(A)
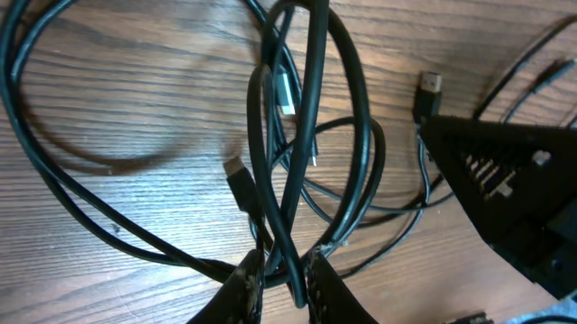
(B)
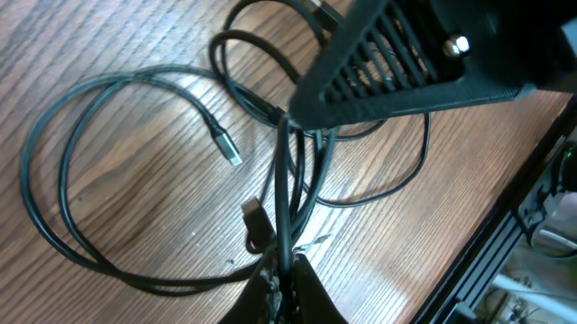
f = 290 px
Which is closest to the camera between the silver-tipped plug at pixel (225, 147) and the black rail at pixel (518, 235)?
The silver-tipped plug.
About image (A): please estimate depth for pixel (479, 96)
About 23.4cm.
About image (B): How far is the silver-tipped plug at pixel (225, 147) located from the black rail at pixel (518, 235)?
About 40.4cm.
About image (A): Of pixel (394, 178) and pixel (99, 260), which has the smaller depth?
Pixel (99, 260).
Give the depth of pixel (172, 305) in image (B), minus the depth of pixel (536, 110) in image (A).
-3.6cm.
